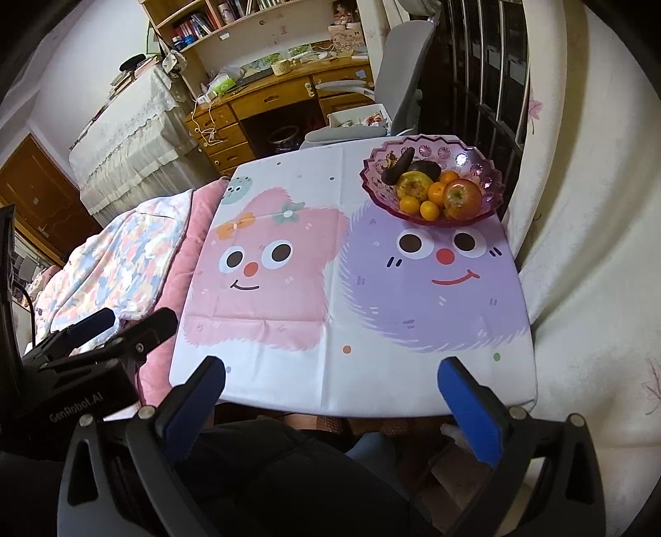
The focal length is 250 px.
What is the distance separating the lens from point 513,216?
330 mm

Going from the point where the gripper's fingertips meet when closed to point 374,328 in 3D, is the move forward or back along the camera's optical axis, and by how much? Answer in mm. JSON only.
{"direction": "forward", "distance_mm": 245}

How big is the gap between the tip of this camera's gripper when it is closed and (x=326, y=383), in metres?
0.249

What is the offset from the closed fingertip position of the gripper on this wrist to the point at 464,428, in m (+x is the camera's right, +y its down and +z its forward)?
(0.055, 0.024, -0.046)

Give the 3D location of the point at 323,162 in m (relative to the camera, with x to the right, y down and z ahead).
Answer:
(-0.022, -0.310, 0.593)

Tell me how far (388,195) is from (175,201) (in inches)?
38.04

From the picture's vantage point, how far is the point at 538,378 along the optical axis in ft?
0.871

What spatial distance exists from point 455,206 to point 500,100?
1.433 ft

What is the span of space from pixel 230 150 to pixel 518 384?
1753 millimetres

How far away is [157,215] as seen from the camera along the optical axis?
928mm

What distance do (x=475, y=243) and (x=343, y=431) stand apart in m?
0.807

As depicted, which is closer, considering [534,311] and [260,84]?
[534,311]

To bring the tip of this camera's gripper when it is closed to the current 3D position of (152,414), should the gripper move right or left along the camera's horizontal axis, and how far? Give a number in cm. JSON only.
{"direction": "left", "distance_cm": 6.6}

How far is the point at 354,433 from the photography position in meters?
0.868

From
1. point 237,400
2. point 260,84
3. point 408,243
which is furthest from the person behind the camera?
point 260,84

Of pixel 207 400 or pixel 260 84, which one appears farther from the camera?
pixel 260 84

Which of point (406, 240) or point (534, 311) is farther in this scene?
point (406, 240)

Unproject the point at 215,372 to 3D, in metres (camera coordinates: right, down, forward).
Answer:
(-0.052, 0.039, 0.100)

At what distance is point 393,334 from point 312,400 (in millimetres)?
155

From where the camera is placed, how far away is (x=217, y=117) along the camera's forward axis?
1141mm

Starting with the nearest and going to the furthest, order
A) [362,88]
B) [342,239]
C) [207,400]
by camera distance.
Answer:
[207,400], [342,239], [362,88]

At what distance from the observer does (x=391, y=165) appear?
475 mm

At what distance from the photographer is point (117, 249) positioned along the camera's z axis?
37.21 inches

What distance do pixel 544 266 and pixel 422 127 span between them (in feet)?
2.999

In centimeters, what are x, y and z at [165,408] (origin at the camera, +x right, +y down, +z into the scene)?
(-6.1, 4.5, 7.0)

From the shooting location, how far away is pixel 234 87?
111.3cm

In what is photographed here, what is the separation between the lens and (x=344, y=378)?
13.80 inches
